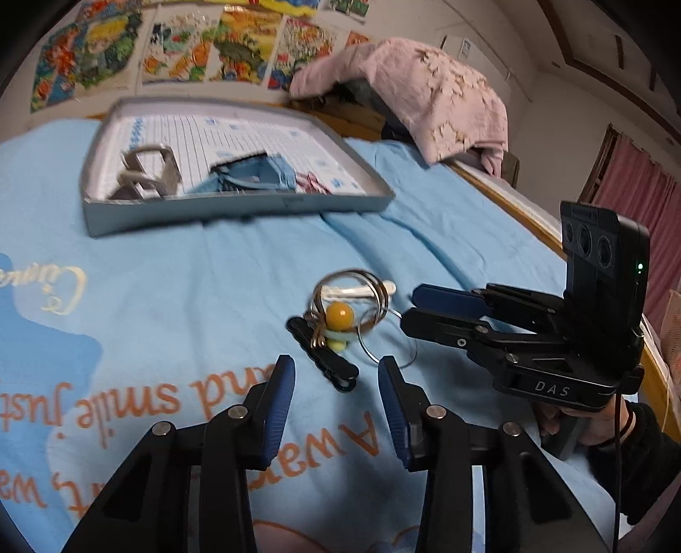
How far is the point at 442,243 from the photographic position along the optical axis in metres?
0.275

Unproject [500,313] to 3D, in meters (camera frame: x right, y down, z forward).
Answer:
(0.113, 0.012, 0.157)

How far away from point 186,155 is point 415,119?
1.597ft

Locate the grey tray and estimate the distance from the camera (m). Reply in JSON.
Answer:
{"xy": [238, 204], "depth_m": 0.196}

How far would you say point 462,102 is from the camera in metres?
0.430

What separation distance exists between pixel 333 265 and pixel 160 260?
0.432ft

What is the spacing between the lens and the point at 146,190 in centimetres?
14.4

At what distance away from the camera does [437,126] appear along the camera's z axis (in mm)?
430

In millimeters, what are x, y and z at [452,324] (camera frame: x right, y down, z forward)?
(61, 15, 129)

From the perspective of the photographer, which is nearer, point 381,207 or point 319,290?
point 319,290

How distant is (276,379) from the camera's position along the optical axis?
9.3 cm

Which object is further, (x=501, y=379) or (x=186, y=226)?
(x=186, y=226)

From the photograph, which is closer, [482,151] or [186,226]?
[186,226]

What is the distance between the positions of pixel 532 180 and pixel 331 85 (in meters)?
2.366

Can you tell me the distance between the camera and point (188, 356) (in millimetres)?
113

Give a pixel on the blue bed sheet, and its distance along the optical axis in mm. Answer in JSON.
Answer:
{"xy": [170, 277], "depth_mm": 143}

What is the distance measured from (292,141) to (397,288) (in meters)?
0.299

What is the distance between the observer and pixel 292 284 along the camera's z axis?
178 mm

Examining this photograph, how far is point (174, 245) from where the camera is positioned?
161mm
